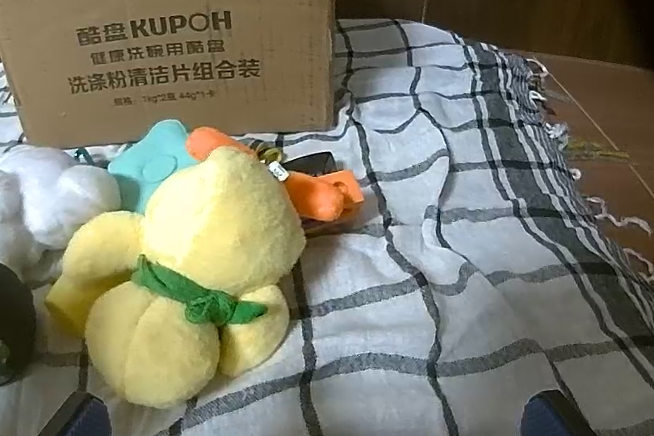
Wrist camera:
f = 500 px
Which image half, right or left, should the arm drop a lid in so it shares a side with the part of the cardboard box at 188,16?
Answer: left
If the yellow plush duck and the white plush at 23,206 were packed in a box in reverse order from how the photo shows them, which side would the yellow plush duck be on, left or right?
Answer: left
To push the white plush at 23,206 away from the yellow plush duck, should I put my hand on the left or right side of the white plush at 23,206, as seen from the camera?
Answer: right
